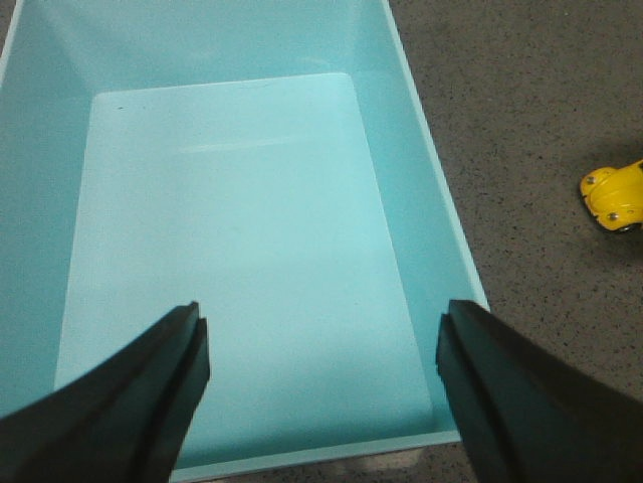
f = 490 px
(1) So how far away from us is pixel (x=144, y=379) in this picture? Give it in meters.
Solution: 0.084 m.
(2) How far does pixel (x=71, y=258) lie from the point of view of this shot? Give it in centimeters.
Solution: 33.3 cm.
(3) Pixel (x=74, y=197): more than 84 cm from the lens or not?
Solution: Nope.
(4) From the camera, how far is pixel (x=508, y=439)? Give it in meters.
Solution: 0.085 m.
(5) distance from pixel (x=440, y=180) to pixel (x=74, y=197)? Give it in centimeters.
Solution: 25.8 cm.
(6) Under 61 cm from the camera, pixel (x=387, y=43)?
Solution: Yep.
